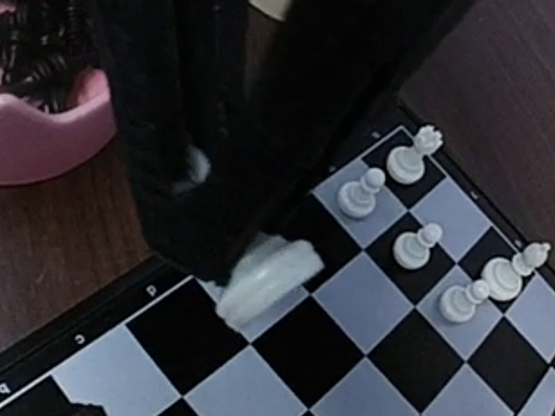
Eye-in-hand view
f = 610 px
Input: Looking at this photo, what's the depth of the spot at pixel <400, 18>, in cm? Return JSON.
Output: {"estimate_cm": 6.6}
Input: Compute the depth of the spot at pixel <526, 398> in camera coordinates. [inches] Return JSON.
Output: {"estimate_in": 9.4}
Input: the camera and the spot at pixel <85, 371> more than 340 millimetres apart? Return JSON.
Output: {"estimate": false}
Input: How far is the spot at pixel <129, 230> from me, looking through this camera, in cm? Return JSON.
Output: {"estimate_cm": 24.1}
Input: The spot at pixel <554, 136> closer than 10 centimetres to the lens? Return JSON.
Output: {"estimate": false}
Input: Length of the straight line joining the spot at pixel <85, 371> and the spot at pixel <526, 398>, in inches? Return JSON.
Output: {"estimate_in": 6.9}
